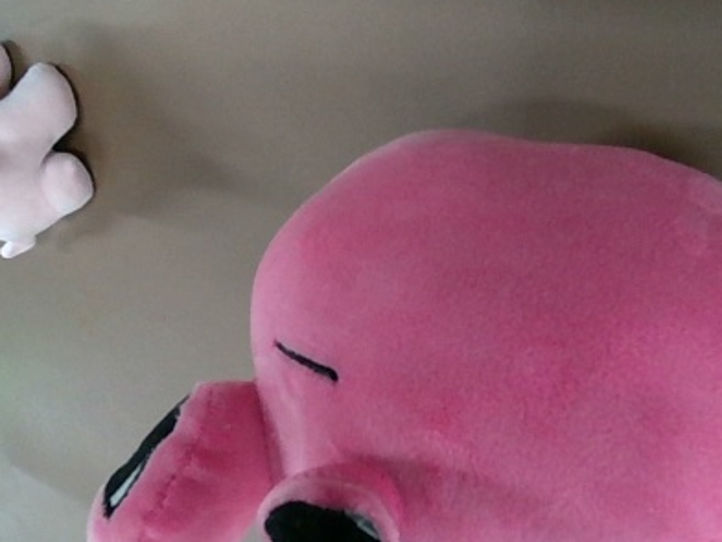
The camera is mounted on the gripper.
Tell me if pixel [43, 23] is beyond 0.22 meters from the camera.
yep
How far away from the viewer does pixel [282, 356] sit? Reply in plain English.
Pixel [282, 356] appears at a camera distance of 0.170 meters.
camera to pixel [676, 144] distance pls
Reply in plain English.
The camera's distance to pixel [676, 144] comes out to 0.276 meters.
